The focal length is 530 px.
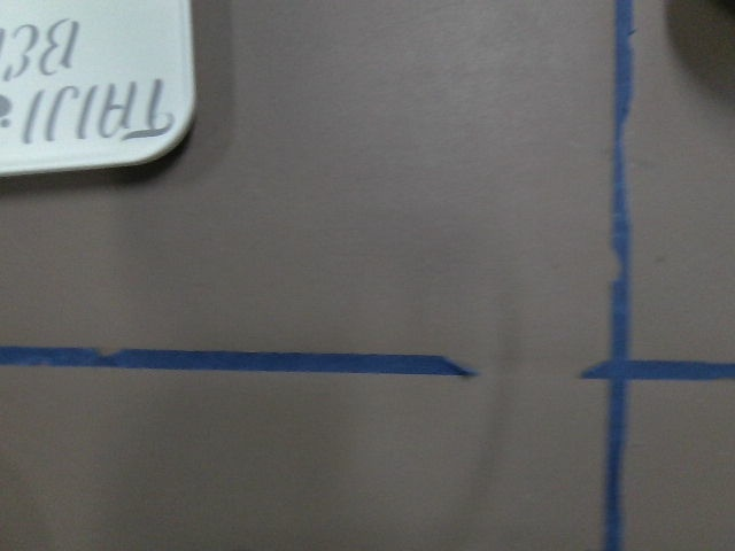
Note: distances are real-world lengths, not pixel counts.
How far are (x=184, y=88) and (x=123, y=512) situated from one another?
0.22 metres

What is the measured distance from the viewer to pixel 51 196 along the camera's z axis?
0.903 feet

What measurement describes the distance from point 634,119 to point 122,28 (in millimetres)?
270

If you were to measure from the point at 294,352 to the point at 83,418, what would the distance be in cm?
11.3

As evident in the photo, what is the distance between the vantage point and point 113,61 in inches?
10.83

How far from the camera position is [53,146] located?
271mm

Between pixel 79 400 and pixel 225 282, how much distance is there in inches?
3.75

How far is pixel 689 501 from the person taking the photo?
0.870 ft

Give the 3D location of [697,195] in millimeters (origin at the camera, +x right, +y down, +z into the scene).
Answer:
(168, -40, 271)

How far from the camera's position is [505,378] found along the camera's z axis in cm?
26.8

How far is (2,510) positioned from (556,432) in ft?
0.93

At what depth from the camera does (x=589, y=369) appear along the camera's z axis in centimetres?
26.8

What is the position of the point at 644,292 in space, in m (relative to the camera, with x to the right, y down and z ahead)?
(0.140, 0.009, 0.269)

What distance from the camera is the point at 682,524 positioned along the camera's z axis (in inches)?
10.42

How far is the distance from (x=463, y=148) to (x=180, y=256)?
156 mm

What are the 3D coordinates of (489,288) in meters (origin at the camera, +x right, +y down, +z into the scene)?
(0.062, 0.008, 0.270)

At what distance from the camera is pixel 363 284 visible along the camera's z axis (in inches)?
10.69

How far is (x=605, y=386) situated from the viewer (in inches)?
10.53
